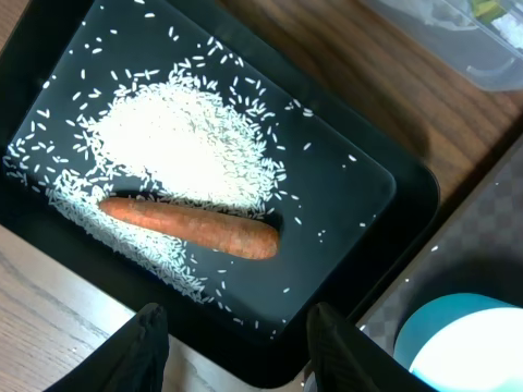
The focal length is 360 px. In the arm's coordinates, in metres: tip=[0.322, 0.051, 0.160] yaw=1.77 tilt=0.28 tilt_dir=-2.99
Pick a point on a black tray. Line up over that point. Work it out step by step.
Black tray: pixel (265, 359)
Going straight down, the gripper lands at: (230, 204)
Gap right in the image ≈ 0.028 m
Gap up in the image ≈ -0.119 m
Image right, in the arm's axes = (cos(yaw), sin(yaw)) = (cos(1.77), sin(1.77)) = (-0.198, 0.980)
Image up, in the arm's axes = (-sin(yaw), cos(yaw)) = (-0.980, -0.198)
Move = gap right × image right + gap up × image up = 0.028 × (-0.198, 0.980) + (-0.119) × (-0.980, -0.198) = (0.111, 0.051) m
Target = tip + move = (0.322, 0.051) + (0.111, 0.051) = (0.433, 0.102) m
Length of the move = √(0.111² + 0.051²) = 0.122 m
Lined up to begin with (within 0.02 m)? 0.122 ≥ 0.02, so no
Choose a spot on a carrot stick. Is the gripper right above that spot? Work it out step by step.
Carrot stick: pixel (243, 237)
Going straight down, the gripper lands at: (230, 204)
Gap right in the image ≈ 0.009 m
Gap up in the image ≈ -0.019 m
Image right, in the arm's axes = (cos(yaw), sin(yaw)) = (cos(1.77), sin(1.77)) = (-0.198, 0.980)
Image up, in the arm's axes = (-sin(yaw), cos(yaw)) = (-0.980, -0.198)
Move = gap right × image right + gap up × image up = 0.009 × (-0.198, 0.980) + (-0.019) × (-0.980, -0.198) = (0.017, 0.013) m
Target = tip + move = (0.322, 0.051) + (0.017, 0.013) = (0.339, 0.064) m
Length of the move = √(0.017² + 0.013²) = 0.021 m
Lined up (within 0.02 m)? 0.021 ≥ 0.02, so no
